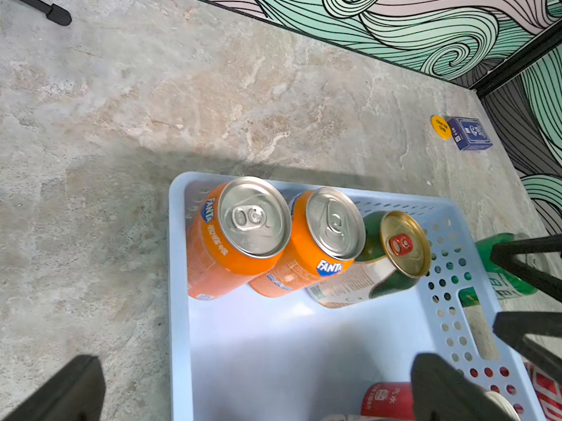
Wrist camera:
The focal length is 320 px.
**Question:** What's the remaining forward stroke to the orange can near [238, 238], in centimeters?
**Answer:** 10.5 cm

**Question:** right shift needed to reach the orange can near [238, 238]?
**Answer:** no

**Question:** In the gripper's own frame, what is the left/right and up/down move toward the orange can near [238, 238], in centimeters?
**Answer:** left 1.1 cm; down 3.1 cm

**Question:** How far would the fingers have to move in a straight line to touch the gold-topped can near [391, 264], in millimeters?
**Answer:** 190 mm

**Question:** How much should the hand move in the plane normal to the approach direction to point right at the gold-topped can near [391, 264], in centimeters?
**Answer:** right 10.6 cm; down 7.7 cm

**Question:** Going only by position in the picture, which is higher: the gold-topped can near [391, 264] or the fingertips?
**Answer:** the gold-topped can near [391, 264]

